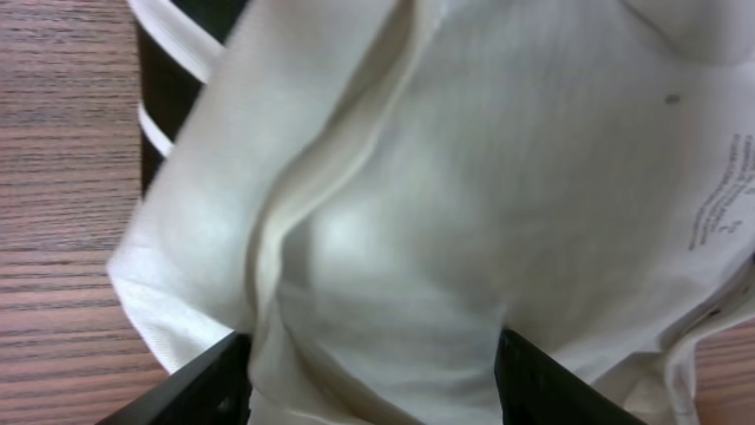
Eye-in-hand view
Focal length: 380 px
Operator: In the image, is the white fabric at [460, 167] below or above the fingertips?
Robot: In the image, the white fabric at [460, 167] is above the fingertips.
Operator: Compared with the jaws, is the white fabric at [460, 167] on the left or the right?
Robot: That's right.
